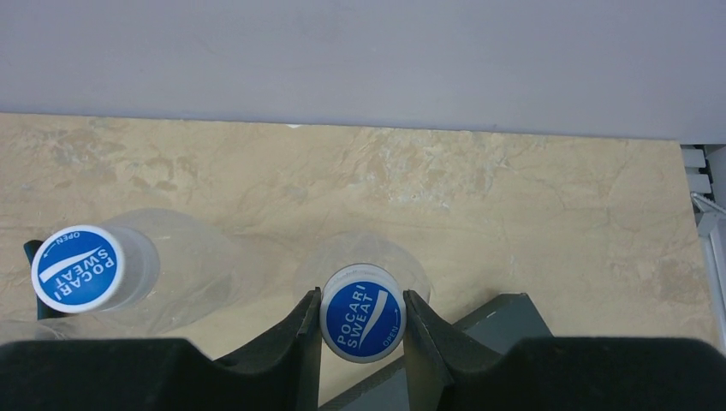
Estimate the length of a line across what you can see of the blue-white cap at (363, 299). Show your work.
True size ≈ 3.2 cm
Opposite edges: (363, 264), (363, 362)
Size in pixels = 362 − 264 = 98 px
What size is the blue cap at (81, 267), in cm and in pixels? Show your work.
True size ≈ 2.9 cm
Opposite edges: (32, 278), (124, 259)
Size in pixels = √((124 − 32)² + (278 − 259)²) = 94 px
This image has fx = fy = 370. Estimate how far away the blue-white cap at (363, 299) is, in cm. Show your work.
Distance from the camera = focal length × true size ÷ size in pixels = 370 × 3.2 ÷ 98 = 12.1 cm
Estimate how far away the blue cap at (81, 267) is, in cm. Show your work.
Distance from the camera = focal length × true size ÷ size in pixels = 370 × 2.9 ÷ 94 = 11.4 cm
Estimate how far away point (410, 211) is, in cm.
35.3
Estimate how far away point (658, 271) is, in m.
0.359
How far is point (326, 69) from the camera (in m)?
0.288
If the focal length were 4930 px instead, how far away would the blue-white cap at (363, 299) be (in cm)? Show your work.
Distance from the camera = focal length × true size ÷ size in pixels = 4930 × 3.2 ÷ 98 = 161.0 cm
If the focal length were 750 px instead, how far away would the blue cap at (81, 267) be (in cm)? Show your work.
Distance from the camera = focal length × true size ÷ size in pixels = 750 × 2.9 ÷ 94 = 23.1 cm
